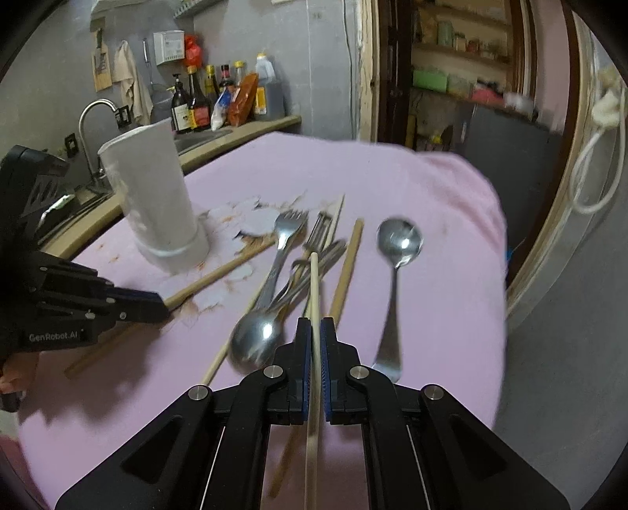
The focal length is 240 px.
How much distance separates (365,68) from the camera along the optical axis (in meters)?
0.53

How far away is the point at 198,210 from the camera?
0.28 m

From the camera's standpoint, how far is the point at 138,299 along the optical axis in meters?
0.14

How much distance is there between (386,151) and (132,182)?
0.36m

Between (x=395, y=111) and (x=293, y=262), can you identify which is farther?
(x=395, y=111)

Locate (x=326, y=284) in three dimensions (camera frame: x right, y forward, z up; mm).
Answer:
(11, 182, -17)

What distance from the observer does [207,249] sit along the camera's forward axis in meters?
0.21

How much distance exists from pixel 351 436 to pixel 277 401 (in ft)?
0.23

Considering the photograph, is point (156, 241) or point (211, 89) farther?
point (211, 89)

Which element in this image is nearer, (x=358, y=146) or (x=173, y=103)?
(x=358, y=146)

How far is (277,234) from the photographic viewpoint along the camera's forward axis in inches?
9.06

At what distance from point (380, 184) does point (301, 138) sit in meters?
0.24

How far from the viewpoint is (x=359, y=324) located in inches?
6.10

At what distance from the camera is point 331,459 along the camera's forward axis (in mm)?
93

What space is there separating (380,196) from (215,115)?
69.4 cm

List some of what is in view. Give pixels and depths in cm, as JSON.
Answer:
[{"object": "pale chopstick", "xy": [314, 283], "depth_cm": 15.7}]

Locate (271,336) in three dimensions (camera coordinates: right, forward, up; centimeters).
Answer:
(-2.4, 14.0, -4.5)

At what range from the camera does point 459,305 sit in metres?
0.16
